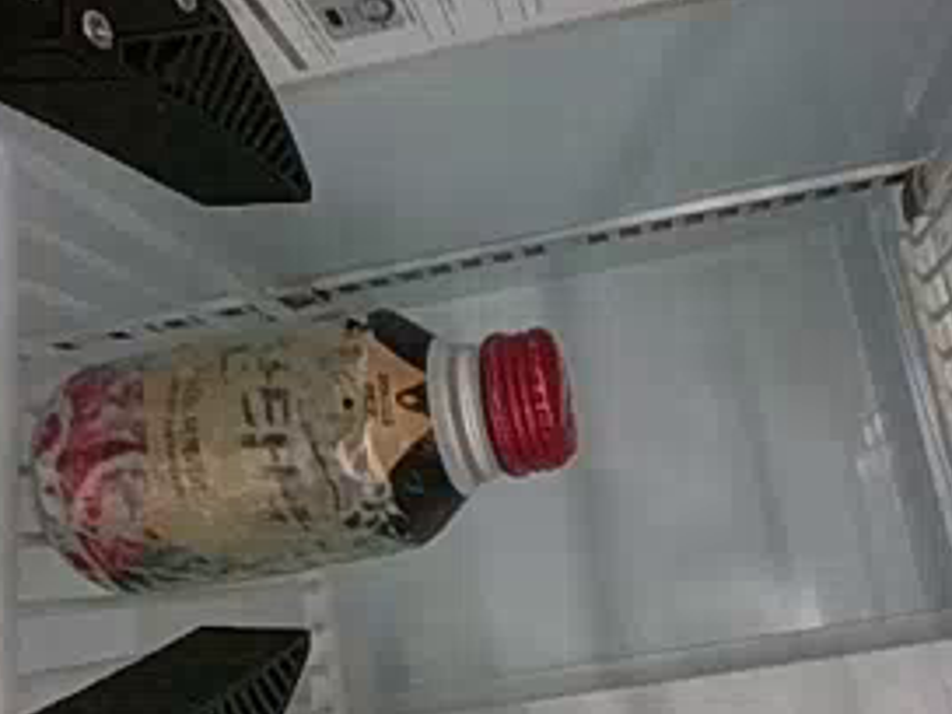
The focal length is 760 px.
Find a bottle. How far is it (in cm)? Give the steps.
Position in the image: (264, 456)
Edge pixels: (35, 494), (567, 402)
Span in the image = √((567 - 35)² + (494 - 402)²) = 540 px
Actual span ≈ 13.0 cm
Depth = focal length · actual span / span in the image = 760 · 13.0 / 540 = 18.3 cm
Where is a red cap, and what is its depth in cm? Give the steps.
Position in the image: (523, 372)
Edge pixels: (515, 334), (538, 469)
Span in the image = √((538 - 515)² + (469 - 334)²) = 137 px
Actual span ≈ 3.4 cm
Depth = focal length · actual span / span in the image = 760 · 3.4 / 137 = 18.9 cm
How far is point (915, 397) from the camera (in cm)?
33.5
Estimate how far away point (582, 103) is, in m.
0.24
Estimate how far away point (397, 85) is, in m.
0.22
